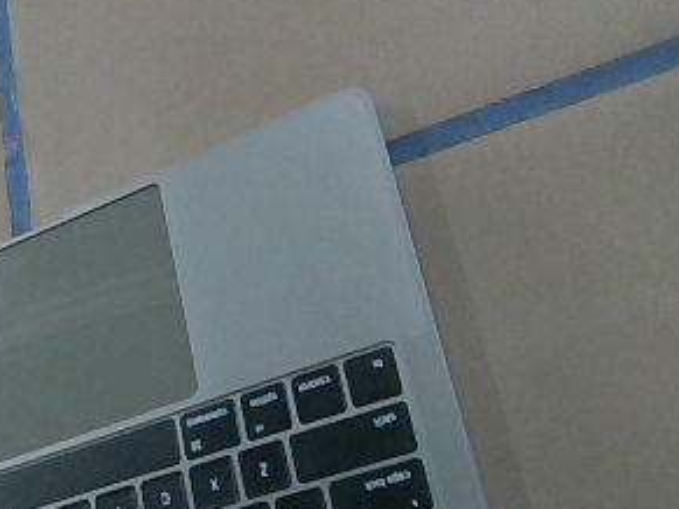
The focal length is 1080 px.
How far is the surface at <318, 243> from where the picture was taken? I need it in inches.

14.6

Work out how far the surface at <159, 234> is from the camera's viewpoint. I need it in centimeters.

39.5

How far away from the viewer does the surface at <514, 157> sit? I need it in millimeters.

366

